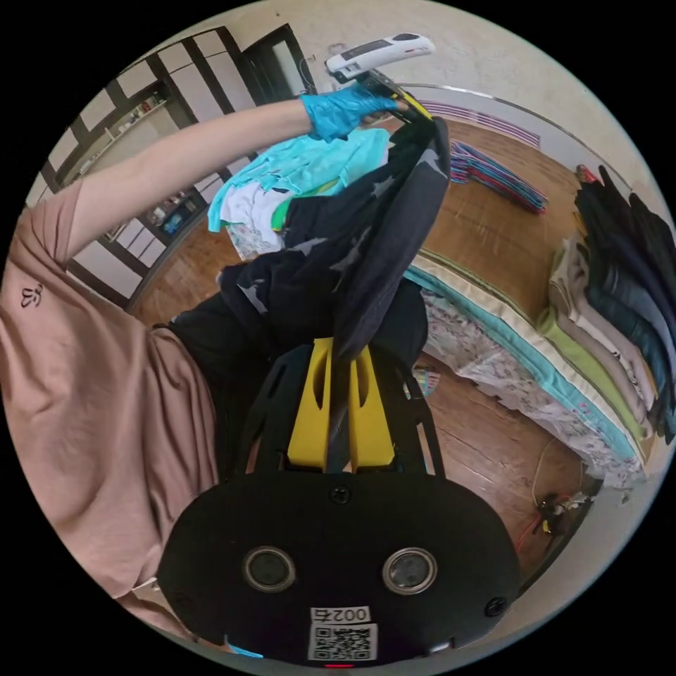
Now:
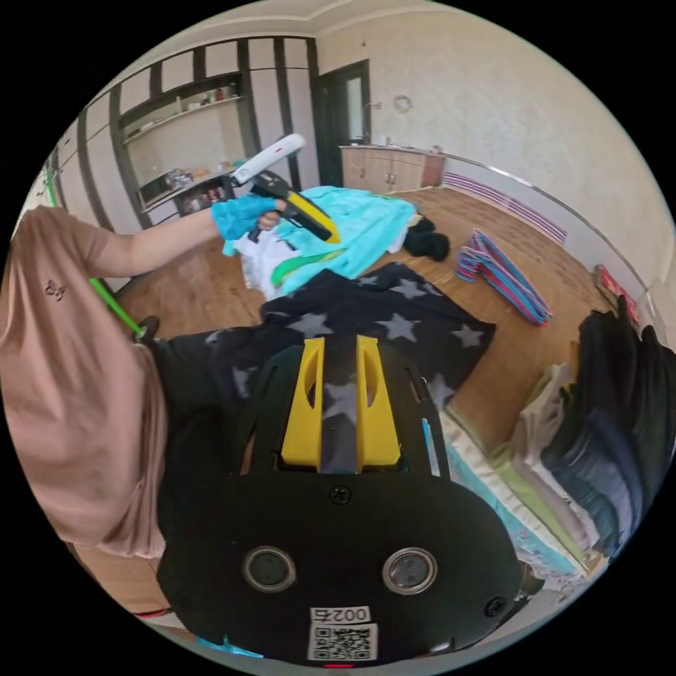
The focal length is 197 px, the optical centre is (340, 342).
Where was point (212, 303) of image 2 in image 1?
[211, 291]
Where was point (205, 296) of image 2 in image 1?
[202, 289]
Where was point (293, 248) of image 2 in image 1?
[285, 191]
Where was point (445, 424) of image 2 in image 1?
[489, 300]
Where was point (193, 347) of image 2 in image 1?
[219, 301]
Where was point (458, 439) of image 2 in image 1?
[504, 311]
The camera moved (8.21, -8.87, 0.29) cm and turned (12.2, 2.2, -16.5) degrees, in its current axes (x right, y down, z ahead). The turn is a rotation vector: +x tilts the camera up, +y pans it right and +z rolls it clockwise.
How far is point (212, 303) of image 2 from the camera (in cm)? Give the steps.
Same point in image 1: (211, 291)
Lens distortion: too large to triangulate
Depth by eye ≈ 153.8 cm
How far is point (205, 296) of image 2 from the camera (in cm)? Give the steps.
Same point in image 1: (202, 289)
Lens distortion: too large to triangulate
Depth by eye ≈ 161.2 cm
